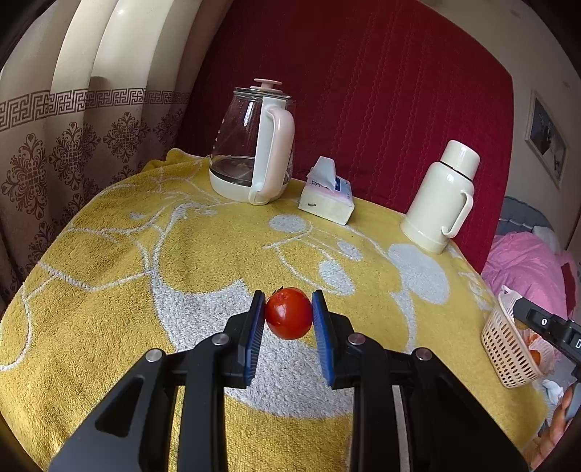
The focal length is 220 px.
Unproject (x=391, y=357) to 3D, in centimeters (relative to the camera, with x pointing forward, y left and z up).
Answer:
(7.1, -4.0, -4.6)

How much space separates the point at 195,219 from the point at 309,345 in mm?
205

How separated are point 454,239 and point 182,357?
1212 millimetres

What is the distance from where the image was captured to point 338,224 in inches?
15.21

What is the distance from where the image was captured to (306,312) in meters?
0.115

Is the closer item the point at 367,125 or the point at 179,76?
the point at 179,76

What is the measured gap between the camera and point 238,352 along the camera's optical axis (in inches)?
2.96

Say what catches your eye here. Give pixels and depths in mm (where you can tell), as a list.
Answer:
- curtain (55, 145)
- yellow towel (127, 272): 173 mm
- glass kettle (251, 145)
- tomato (289, 314): 113 mm

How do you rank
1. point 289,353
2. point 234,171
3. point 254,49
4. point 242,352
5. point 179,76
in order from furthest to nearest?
1. point 254,49
2. point 179,76
3. point 234,171
4. point 289,353
5. point 242,352

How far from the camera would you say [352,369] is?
68mm

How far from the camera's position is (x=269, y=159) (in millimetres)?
282

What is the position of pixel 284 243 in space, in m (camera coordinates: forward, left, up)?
(0.284, 0.005, -0.005)

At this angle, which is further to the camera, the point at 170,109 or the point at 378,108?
the point at 378,108

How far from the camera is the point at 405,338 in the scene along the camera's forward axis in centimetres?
20.6

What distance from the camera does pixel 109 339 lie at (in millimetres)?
118

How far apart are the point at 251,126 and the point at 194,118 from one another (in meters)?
0.723

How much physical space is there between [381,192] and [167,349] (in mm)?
940

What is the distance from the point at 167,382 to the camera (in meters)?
0.062
